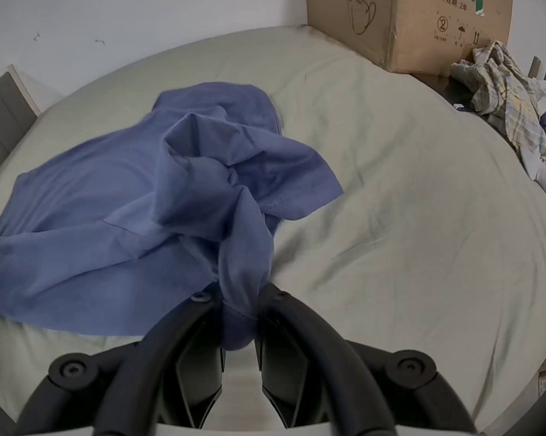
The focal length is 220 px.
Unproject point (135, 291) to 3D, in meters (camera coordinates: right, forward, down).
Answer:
(-0.117, 0.158, 0.068)

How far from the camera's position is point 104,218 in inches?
7.53

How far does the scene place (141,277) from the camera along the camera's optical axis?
16.5 cm

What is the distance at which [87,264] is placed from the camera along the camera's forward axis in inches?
6.44

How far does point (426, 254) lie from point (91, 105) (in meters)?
0.788

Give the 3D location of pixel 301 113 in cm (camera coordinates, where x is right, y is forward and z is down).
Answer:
(4.3, 27.5, -14.3)

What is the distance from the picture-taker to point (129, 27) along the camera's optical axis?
0.508 metres

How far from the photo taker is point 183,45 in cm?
63.6

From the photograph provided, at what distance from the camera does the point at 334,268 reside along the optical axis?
170mm

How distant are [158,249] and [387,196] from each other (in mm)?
224

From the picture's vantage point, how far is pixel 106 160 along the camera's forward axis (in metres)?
0.244

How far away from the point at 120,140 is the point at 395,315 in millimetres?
405

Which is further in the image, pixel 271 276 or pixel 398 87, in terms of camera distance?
pixel 398 87

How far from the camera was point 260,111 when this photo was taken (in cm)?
26.7

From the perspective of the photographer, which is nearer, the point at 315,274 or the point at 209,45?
the point at 315,274

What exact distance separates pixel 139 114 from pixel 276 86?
26.0cm

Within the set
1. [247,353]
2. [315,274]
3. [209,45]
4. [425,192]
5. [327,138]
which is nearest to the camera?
[247,353]

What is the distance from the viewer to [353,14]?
375mm

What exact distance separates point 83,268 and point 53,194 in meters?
0.166

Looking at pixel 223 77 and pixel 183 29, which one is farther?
pixel 183 29

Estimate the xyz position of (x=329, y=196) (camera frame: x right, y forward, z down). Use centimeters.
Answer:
(5.3, 20.0, -1.9)

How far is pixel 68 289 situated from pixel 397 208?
1.129 ft

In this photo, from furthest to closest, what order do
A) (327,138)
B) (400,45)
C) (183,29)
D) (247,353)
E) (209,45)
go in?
1. (183,29)
2. (209,45)
3. (400,45)
4. (327,138)
5. (247,353)
